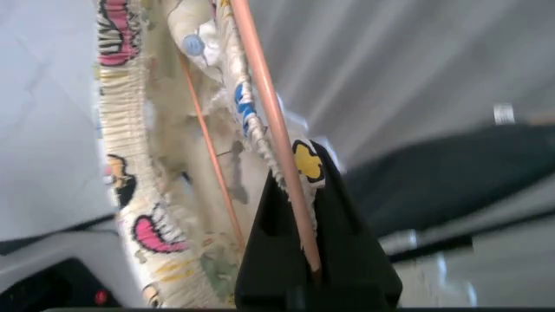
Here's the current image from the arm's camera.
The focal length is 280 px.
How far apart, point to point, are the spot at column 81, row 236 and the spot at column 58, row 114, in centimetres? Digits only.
62.6
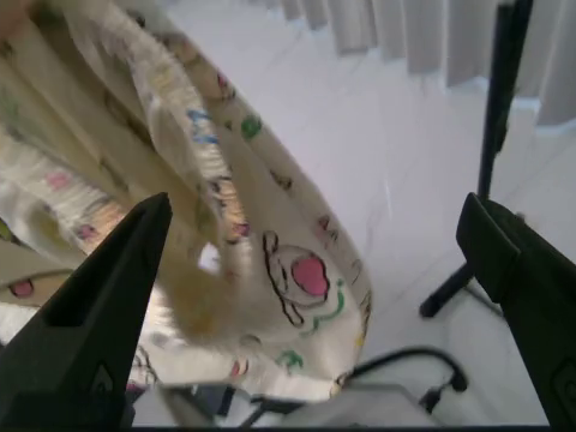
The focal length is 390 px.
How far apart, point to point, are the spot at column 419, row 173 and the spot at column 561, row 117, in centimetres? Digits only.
46.3
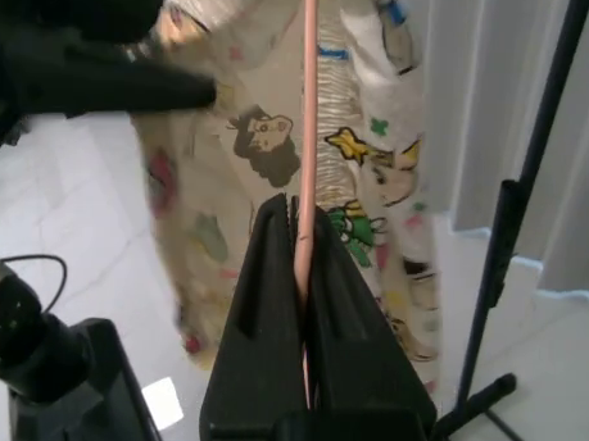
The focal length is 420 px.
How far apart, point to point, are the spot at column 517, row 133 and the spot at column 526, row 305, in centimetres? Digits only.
53.9
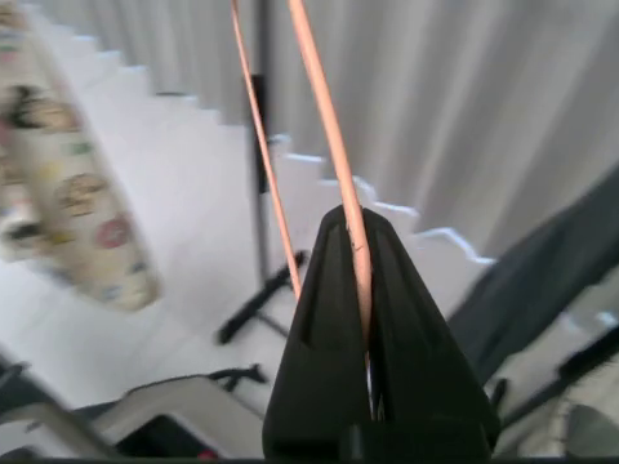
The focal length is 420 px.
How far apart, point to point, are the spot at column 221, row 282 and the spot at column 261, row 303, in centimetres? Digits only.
15.8
